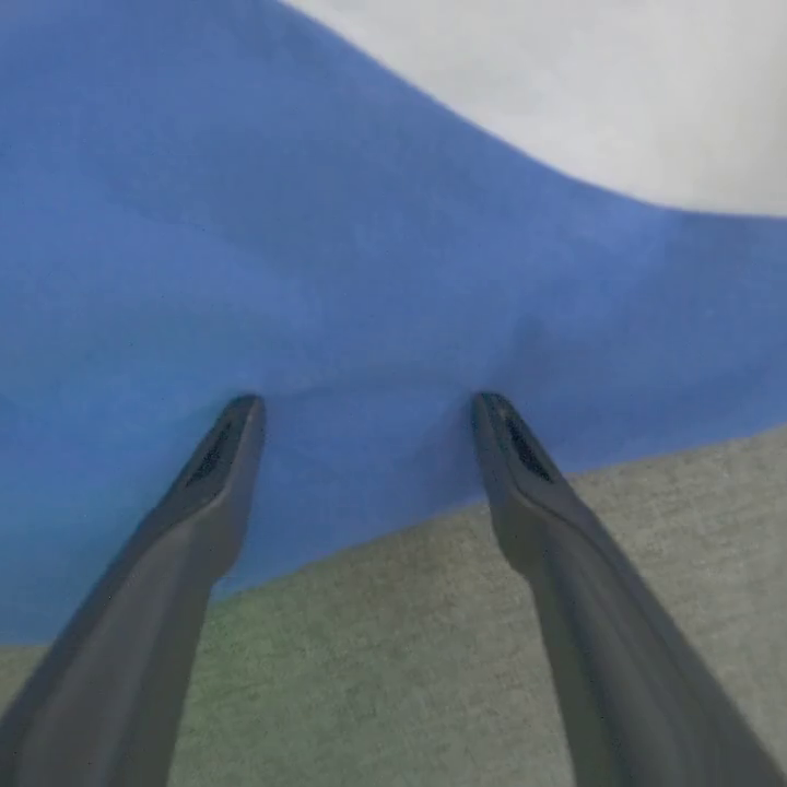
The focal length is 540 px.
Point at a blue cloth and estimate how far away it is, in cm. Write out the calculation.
Position in the image: (40, 220)
Edge pixels: (332, 36), (332, 552)
Apparent size = 552 - 36 = 516 px
Real size: about 9.7 cm
Distance from the camera = focal length * real size / apparent size = 540 * 9.7 / 516 = 10.2 cm
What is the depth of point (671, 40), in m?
0.096
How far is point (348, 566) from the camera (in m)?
0.108
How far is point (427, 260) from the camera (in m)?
0.103
